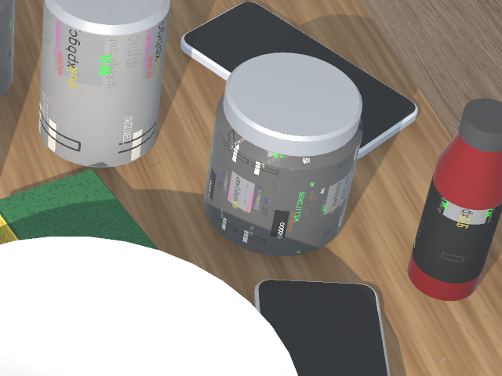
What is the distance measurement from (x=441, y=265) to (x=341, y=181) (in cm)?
7.5

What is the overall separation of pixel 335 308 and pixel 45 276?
0.638ft

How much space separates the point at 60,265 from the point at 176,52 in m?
0.327

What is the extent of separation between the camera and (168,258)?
28.27 inches

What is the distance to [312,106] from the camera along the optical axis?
0.848 m

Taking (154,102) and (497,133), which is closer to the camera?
(497,133)

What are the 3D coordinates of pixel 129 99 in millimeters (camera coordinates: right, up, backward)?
(-72, 53, -894)

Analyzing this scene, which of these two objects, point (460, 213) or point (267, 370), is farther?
point (460, 213)

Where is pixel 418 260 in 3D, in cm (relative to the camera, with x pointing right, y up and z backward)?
(9.8, -4.2, -87.7)

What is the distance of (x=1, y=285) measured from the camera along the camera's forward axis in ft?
2.380

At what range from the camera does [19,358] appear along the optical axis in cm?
76.5

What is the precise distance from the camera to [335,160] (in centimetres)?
84.6

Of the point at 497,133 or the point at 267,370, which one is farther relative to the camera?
the point at 497,133

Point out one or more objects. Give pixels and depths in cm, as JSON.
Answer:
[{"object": "jar", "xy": [283, 154], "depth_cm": 83.6}]

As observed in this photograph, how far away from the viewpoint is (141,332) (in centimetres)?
75.6

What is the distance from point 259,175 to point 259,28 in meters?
0.223

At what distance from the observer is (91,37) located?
0.857 meters

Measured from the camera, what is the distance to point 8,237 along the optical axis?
85.5 centimetres
